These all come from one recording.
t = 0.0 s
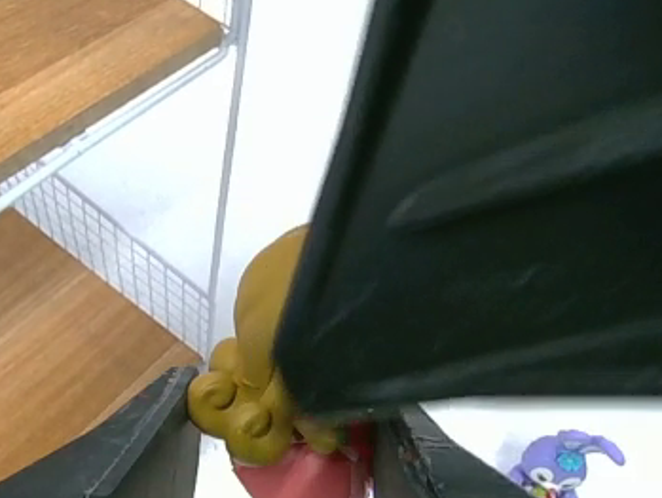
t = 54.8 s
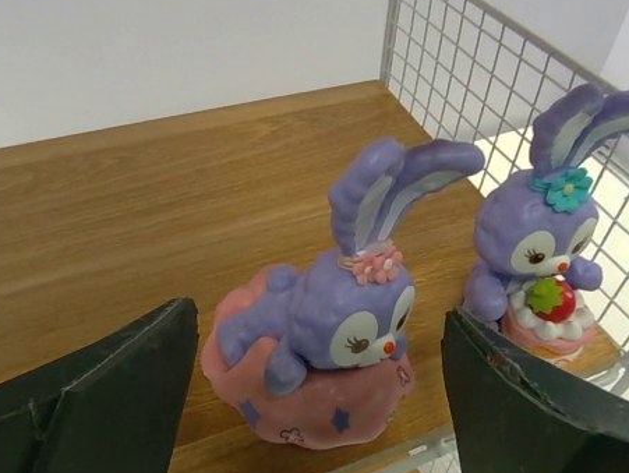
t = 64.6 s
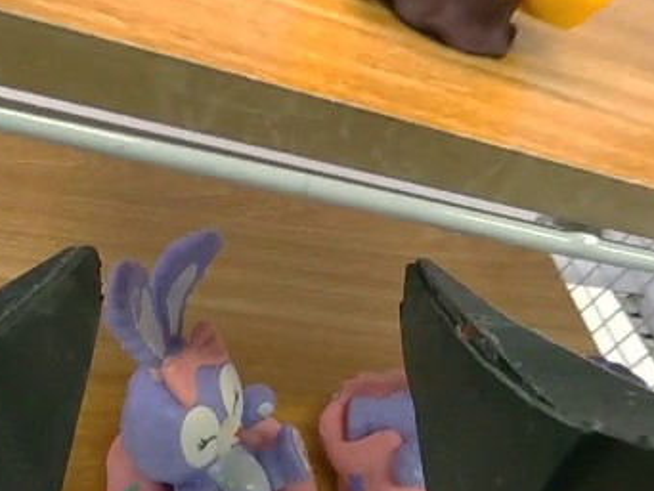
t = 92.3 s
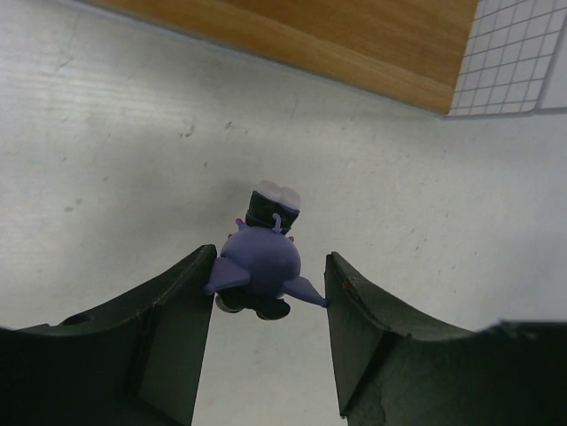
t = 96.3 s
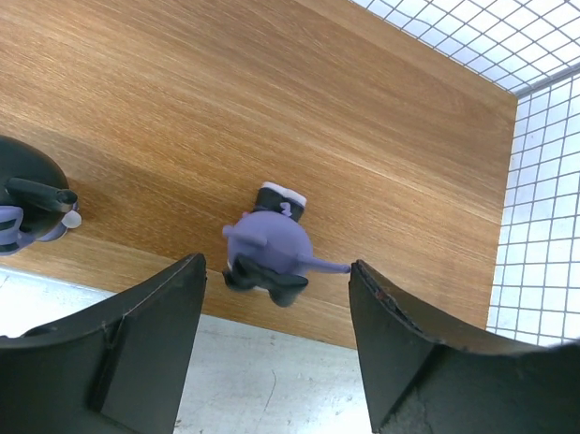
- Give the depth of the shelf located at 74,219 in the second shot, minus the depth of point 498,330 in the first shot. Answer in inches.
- 5 inches
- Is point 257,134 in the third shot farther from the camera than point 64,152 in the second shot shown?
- nope
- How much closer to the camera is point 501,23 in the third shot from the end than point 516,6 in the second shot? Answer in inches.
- 19 inches
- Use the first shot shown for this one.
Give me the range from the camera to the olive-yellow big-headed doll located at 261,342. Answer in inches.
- 5 inches
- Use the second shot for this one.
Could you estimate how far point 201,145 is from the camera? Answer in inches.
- 10 inches
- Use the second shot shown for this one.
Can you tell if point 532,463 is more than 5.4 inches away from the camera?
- nope
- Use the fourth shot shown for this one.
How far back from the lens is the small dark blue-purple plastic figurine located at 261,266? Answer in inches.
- 5 inches
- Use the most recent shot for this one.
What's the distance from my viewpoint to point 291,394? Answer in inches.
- 7 inches
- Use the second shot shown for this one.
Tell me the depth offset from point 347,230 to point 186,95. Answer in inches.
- 16 inches
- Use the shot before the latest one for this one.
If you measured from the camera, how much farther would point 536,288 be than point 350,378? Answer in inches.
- 11 inches
